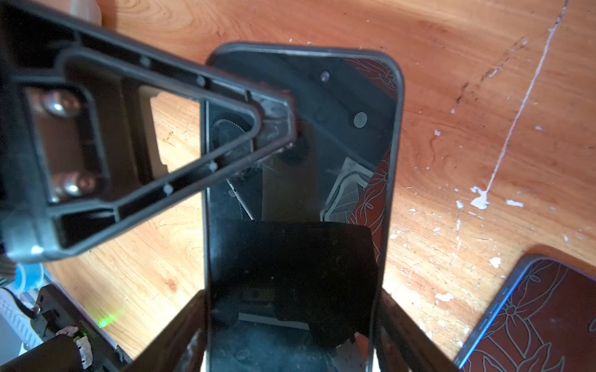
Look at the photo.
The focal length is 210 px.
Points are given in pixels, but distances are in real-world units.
As the crow flies, the spot at (187, 357) to the spot at (441, 163) is 7.8 inches.
As the crow flies, the spot at (73, 59) to the spot at (342, 28) is 7.6 inches.
As the crow flies, the spot at (464, 223) to the spot at (480, 234) is 0.5 inches.
Judging by eye, the spot at (182, 295) is 9.5 inches from the camera.
Between the spot at (480, 234) and the spot at (73, 59), the nearer to the camera turns out to be the spot at (73, 59).
